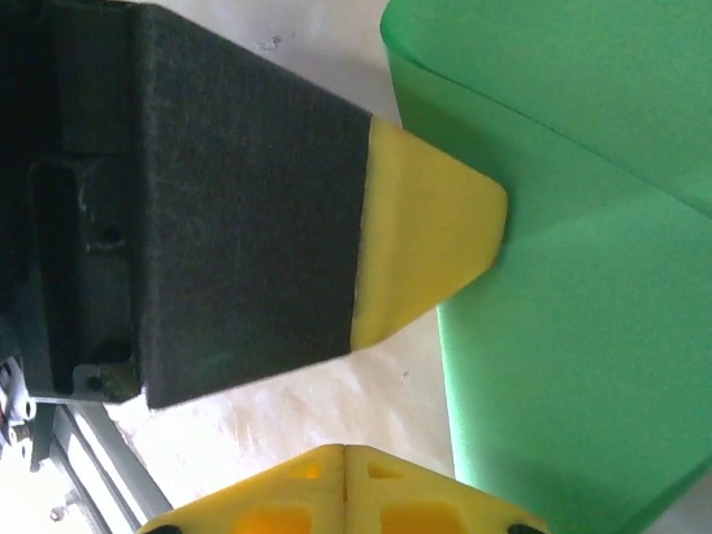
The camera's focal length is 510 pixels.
**What's the depth to the spot at <645, 426>?**
9.1cm

**Could you estimate how far the spot at <51, 234> is from the camera?**
7.6cm

**From the camera, how far is the spot at <131, 424>?**
21.5cm

